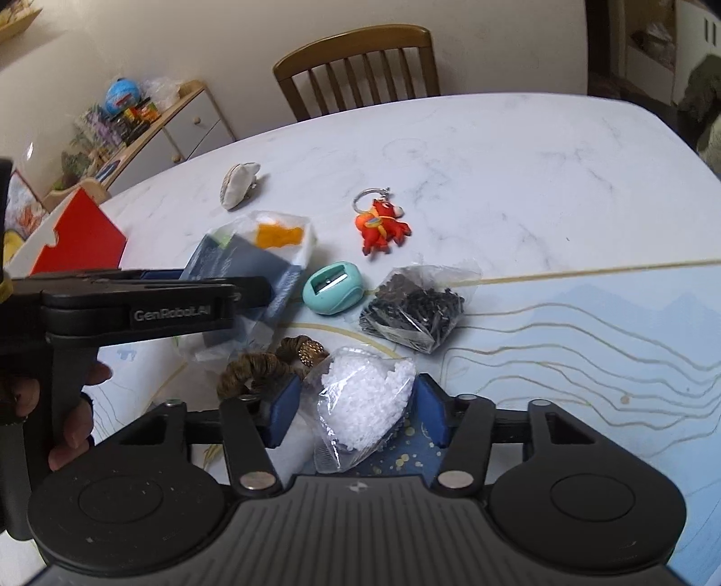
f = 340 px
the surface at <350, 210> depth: 27.6 centimeters
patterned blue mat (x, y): <586, 338>
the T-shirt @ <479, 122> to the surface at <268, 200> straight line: not in view
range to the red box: 30.1 centimeters
